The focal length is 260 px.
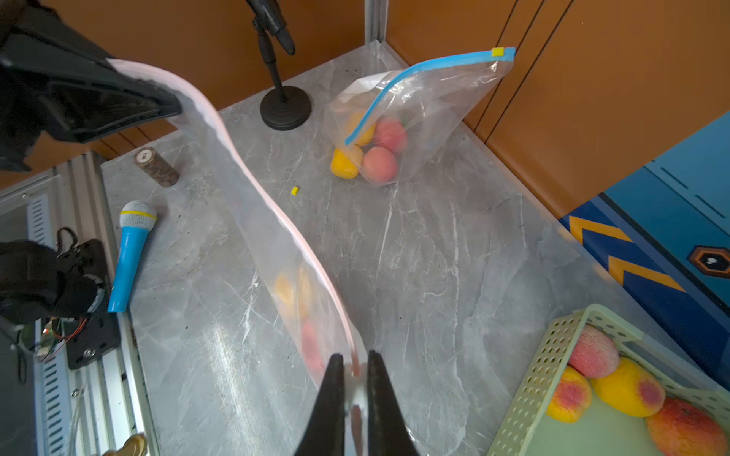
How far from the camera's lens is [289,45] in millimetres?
425

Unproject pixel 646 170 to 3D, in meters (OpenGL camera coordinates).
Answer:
(0.391, 0.065, -0.344)

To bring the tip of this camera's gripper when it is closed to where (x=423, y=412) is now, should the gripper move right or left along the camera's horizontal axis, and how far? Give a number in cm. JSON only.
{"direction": "right", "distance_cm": 9.3}

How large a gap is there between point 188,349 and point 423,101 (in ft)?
1.64

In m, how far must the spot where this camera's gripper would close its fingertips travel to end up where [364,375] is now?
0.005

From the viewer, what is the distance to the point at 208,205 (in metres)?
0.50

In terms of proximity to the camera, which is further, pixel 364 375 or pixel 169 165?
pixel 169 165

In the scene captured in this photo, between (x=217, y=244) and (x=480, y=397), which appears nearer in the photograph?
(x=480, y=397)

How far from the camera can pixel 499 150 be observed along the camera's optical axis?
1.774 feet

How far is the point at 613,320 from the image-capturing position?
1.069 feet

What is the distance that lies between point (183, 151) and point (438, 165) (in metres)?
0.54

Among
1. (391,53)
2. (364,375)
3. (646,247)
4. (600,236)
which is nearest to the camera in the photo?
(364,375)

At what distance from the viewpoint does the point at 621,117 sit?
34.0 cm

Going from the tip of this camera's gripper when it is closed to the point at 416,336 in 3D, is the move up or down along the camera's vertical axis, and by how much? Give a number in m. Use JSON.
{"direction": "down", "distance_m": 0.116}

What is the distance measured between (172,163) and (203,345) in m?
0.36

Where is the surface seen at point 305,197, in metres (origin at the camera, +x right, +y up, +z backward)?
(-0.100, 0.046, -0.498)

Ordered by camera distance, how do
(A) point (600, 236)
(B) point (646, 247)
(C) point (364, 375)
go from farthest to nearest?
(A) point (600, 236) → (B) point (646, 247) → (C) point (364, 375)

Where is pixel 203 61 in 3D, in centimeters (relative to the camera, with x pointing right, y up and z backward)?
(-32.1, 31.6, -53.6)

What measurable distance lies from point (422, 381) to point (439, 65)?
0.41 metres

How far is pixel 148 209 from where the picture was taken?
45.8 centimetres

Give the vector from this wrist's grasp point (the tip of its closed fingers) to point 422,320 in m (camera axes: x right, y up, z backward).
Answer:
(0.103, -0.094, -0.313)

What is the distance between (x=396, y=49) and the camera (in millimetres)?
680

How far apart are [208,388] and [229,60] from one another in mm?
594

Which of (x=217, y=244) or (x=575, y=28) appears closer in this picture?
(x=575, y=28)

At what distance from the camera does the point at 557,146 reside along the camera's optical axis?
1.414 feet

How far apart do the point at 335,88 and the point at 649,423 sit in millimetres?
742

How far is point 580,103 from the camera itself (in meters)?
0.37
